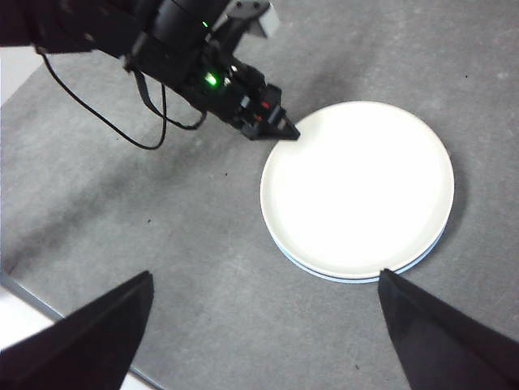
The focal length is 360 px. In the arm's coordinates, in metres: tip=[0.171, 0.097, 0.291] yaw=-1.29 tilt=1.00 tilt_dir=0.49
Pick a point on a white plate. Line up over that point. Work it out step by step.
White plate: pixel (358, 195)
Where the gripper would land: (355, 386)
Offset right in the picture ≈ 0.030 m
Offset up in the picture ≈ 0.193 m
Picture right, in the arm's axes = (cos(yaw), sin(yaw)) = (cos(-1.29), sin(-1.29)) = (0.277, -0.961)
Picture up, in the arm's axes = (-sin(yaw), cos(yaw)) = (0.961, 0.277)
Move = offset right × picture right + offset up × picture up = 0.030 × (0.277, -0.961) + 0.193 × (0.961, 0.277) = (0.194, 0.025) m
Goal = tip + move = (0.171, 0.097) + (0.194, 0.025) = (0.365, 0.122) m
Length of the move = √(0.194² + 0.025²) = 0.196 m
Lined up already (within 0.02 m)? 0.196 ≥ 0.02, so no
